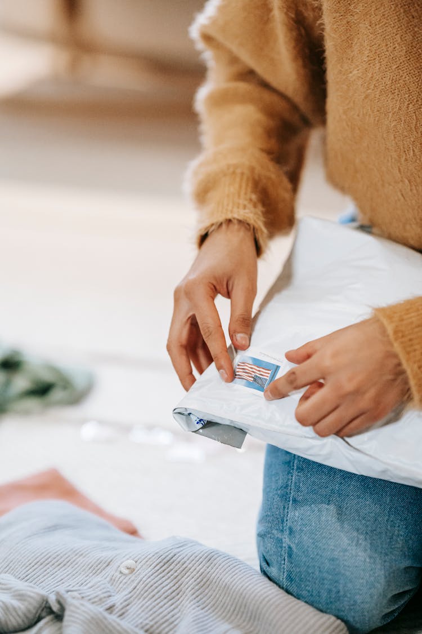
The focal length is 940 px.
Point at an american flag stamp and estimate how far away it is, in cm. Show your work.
Position in the image: (254, 373)
Opposite edges: (234, 370), (275, 375)
Size in the image = sqrt((275 - 234)**2 + (375 - 370)**2) = 41 px
Real size ~ 3.3 cm
Depth = focal length * real size / size in the image = 940 * 3.3 / 41 = 75.7 cm
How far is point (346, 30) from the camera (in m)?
0.749
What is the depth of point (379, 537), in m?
0.738
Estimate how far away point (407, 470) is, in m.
0.686
